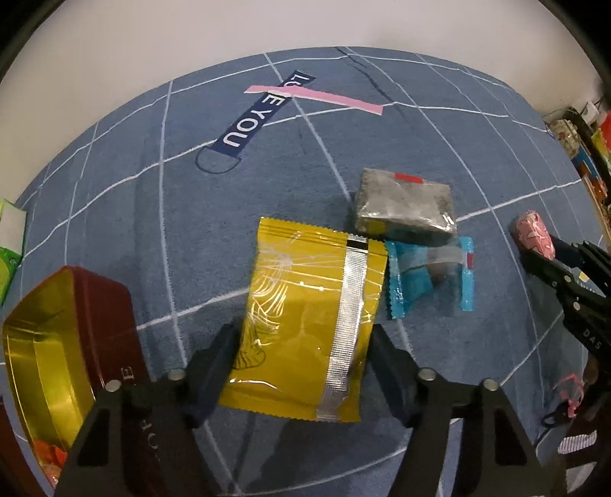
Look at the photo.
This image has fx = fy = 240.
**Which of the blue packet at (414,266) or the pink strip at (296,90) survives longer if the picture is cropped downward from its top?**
the blue packet

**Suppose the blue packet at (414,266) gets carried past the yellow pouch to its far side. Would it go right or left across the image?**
left

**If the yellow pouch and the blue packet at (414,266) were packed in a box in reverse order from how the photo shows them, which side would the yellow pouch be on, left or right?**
right

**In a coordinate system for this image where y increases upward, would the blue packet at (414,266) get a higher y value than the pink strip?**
no

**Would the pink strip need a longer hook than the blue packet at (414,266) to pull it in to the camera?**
yes

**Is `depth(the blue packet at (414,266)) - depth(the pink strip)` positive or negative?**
negative

